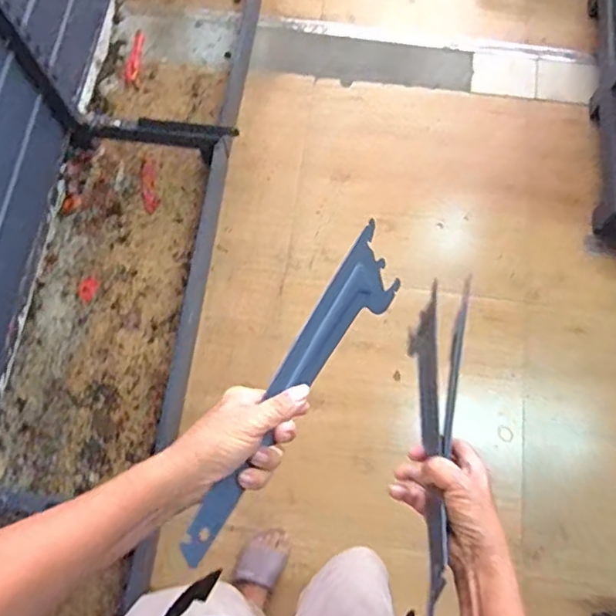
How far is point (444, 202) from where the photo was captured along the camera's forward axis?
1.36 metres

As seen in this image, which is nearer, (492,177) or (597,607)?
(597,607)

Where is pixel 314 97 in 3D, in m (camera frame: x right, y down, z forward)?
(0.018, -0.550, 1.456)

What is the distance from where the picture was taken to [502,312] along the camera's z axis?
4.164ft

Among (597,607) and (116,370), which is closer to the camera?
(597,607)

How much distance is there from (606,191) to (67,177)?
4.293ft

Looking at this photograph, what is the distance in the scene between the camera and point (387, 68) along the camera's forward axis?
1.47m

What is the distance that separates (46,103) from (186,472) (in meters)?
1.11

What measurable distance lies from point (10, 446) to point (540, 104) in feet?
4.82

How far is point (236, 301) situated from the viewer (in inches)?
51.70

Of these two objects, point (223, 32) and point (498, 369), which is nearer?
point (498, 369)

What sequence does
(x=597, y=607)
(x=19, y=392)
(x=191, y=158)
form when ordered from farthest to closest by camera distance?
(x=191, y=158) > (x=19, y=392) > (x=597, y=607)

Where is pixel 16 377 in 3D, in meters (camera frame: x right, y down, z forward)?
(-0.643, 0.152, 1.258)

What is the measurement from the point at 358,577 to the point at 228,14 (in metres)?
1.41

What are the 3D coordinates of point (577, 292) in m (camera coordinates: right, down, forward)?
(0.624, -0.037, 1.272)

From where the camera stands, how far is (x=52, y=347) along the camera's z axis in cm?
128.4

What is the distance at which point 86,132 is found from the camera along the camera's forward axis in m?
1.37

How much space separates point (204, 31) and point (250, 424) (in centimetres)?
137.7

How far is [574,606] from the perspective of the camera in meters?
1.08

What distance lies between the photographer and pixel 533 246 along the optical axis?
130.4 centimetres

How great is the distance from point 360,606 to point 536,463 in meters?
0.72

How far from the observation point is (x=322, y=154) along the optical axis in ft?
4.67

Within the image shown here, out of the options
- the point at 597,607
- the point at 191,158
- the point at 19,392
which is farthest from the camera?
the point at 191,158
